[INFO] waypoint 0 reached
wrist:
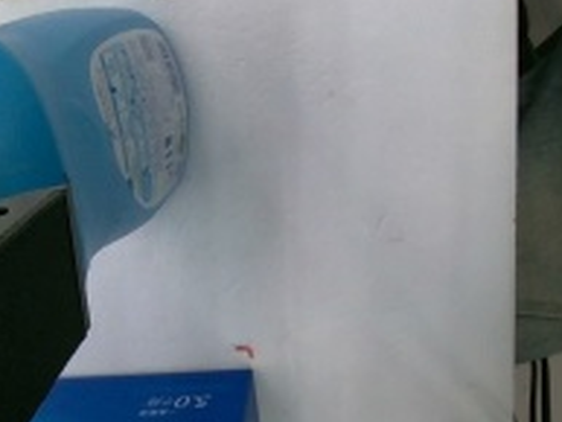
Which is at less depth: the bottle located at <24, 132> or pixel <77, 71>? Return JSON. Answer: {"answer": "bottle located at <24, 132>"}
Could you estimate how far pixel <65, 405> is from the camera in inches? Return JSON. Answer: {"answer_in": 13.0}
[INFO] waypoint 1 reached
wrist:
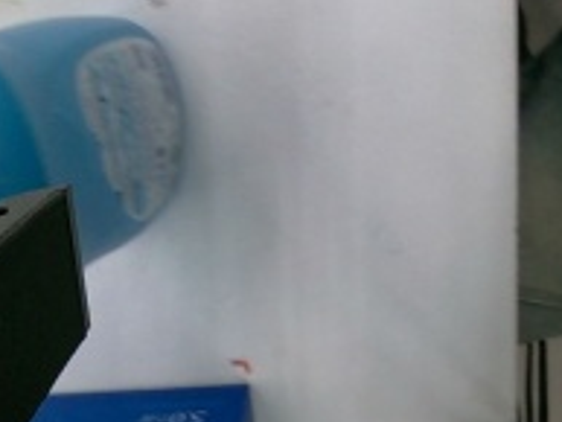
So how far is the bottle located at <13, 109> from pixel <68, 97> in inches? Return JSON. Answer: {"answer_in": 1.0}
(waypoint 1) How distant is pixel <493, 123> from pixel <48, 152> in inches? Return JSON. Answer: {"answer_in": 8.4}
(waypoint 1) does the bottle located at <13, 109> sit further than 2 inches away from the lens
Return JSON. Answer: {"answer": true}
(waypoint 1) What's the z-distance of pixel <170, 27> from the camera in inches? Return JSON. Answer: {"answer_in": 11.5}
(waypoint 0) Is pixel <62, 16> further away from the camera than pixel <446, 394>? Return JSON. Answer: {"answer": false}
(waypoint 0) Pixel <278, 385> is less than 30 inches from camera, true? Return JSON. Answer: {"answer": true}
